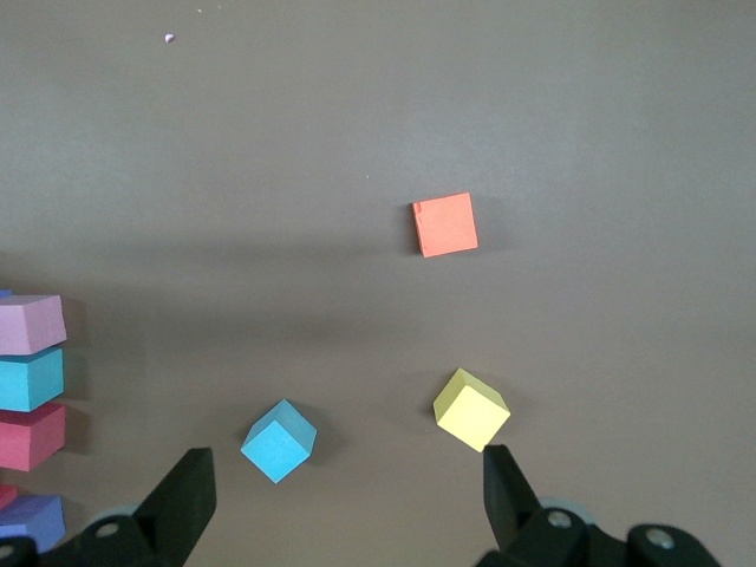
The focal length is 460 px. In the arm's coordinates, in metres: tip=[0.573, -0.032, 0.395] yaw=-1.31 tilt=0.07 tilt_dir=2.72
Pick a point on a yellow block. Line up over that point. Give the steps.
Yellow block: at (470, 410)
Going straight down, the gripper lands at: (383, 277)
Gap right in the picture ≈ 0.100 m
Gap up in the picture ≈ -0.147 m
Picture right, in the arm's axes = (cos(yaw), sin(yaw)) = (cos(-1.31), sin(-1.31)) = (0.258, -0.966)
Picture up, in the arm's axes = (-sin(yaw), cos(yaw)) = (0.966, 0.258)
Move = gap right × picture right + gap up × picture up = 0.100 × (0.258, -0.966) + (-0.147) × (0.966, 0.258) = (-0.116, -0.135) m
Goal = tip + move = (0.573, -0.032) + (-0.116, -0.135) = (0.457, -0.167) m
Length of the move = √((-0.116)² + (-0.135)²) = 0.178 m
Lined up before moving (within 0.02 m)? 0.178 ≥ 0.02, so no
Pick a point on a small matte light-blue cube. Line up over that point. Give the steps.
Small matte light-blue cube: at (279, 442)
Going straight down, the gripper lands at: (383, 277)
Gap right in the picture ≈ -0.123 m
Gap up in the picture ≈ -0.187 m
Picture right, in the arm's axes = (cos(yaw), sin(yaw)) = (cos(-1.31), sin(-1.31)) = (0.258, -0.966)
Picture up, in the arm's axes = (-sin(yaw), cos(yaw)) = (0.966, 0.258)
Move = gap right × picture right + gap up × picture up = -0.123 × (0.258, -0.966) + (-0.187) × (0.966, 0.258) = (-0.212, 0.071) m
Goal = tip + move = (0.573, -0.032) + (-0.212, 0.071) = (0.361, 0.039) m
Length of the move = √((-0.212)² + 0.071²) = 0.224 m
Lined up before moving (within 0.02 m)? 0.224 ≥ 0.02, so no
